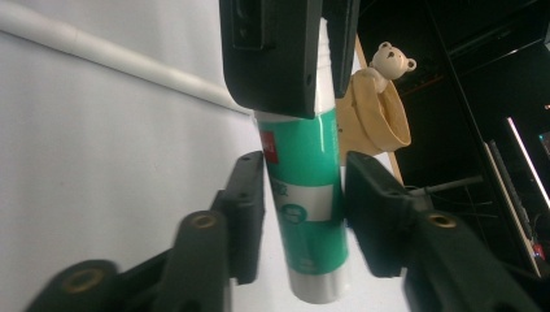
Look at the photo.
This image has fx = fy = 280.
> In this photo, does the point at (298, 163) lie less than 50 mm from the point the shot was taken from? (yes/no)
No
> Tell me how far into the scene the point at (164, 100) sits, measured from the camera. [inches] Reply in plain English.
The camera is separated from the point at (164, 100) by 6.6 in.
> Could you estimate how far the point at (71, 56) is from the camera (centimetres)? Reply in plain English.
The estimated depth of the point at (71, 56) from the camera is 13.6 cm.
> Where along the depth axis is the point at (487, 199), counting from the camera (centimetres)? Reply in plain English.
The point at (487, 199) lies at roughly 153.8 cm from the camera.
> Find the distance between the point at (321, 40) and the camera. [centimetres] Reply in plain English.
The estimated depth of the point at (321, 40) from the camera is 7.9 cm.
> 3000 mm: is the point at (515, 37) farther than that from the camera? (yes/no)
No
